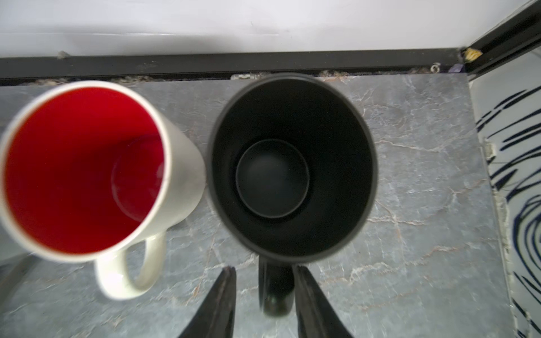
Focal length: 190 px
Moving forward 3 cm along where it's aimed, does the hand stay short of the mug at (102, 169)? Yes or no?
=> yes
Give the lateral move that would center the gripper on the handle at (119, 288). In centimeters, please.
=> left 8.2
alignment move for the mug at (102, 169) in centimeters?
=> left 13.2, up 1.9
